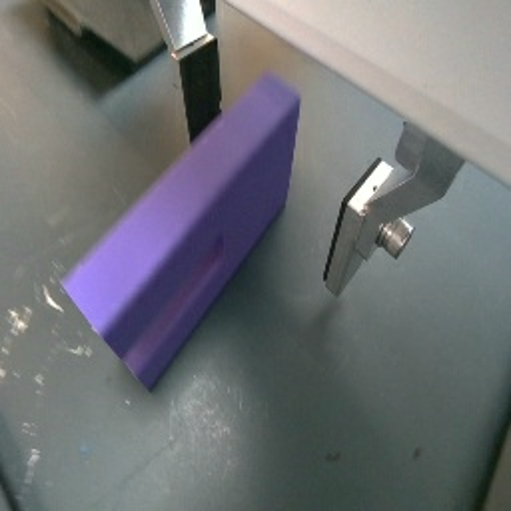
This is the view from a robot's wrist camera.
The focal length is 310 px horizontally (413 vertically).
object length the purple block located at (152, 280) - 3.8 inches
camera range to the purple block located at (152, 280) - 3.8 inches
